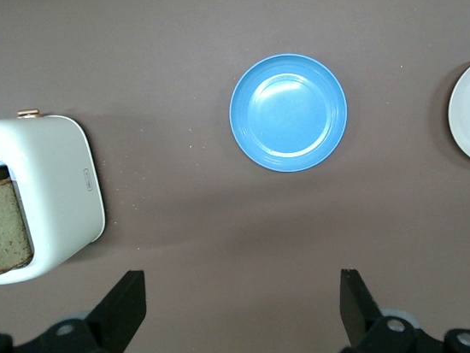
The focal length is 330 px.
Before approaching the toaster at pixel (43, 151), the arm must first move 29.8 centimetres to the left and 3.6 centimetres up.
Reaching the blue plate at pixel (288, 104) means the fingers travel 5.0 centimetres to the right, 10.6 centimetres up and 41.9 centimetres forward.
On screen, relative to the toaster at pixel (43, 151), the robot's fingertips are lower.
